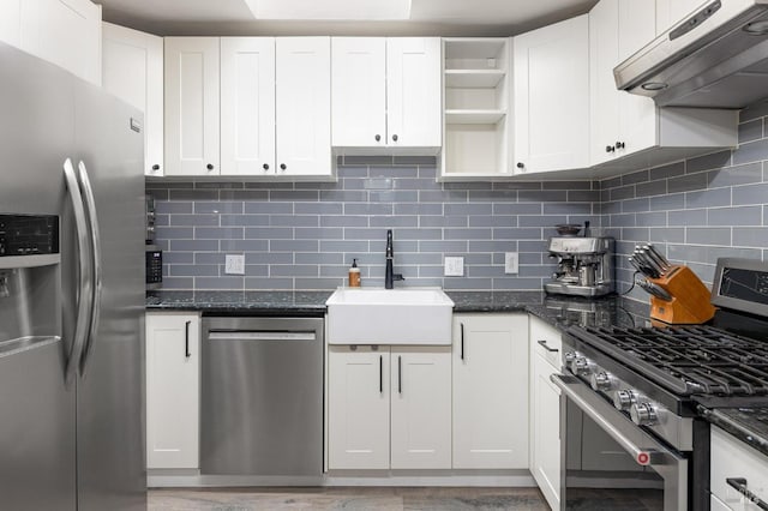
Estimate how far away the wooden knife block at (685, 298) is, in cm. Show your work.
Endpoints: (650, 307), (715, 307)
True size ≈ 23.1 cm
Size in pixels = 715 − 650 = 65 px
Focal length ≈ 510 px
Distance from the camera = focal length × true size / size in pixels = 510 × 23.1 / 65 = 181.2 cm
